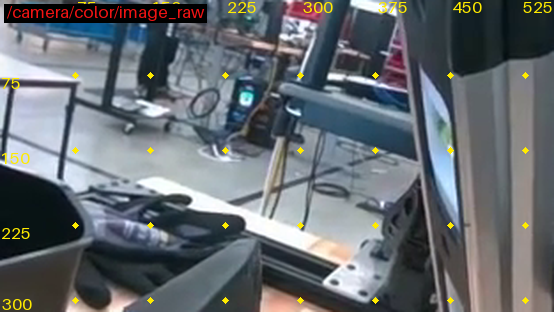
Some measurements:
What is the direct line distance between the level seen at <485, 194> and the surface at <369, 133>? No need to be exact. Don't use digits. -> ninety-three centimetres
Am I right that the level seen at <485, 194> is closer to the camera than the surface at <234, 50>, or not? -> yes
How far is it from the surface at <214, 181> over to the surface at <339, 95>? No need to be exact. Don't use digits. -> two hundred seventy-one centimetres
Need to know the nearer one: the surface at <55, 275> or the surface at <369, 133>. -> the surface at <55, 275>
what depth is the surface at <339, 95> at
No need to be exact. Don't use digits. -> one hundred thirteen centimetres
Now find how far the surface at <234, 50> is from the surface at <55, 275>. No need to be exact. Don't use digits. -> four hundred ninety-four centimetres
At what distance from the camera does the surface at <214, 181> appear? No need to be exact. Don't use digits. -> three hundred seventy-seven centimetres
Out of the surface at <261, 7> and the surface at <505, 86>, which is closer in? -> the surface at <505, 86>
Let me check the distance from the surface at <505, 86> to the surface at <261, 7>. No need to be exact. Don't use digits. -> five hundred fourteen centimetres
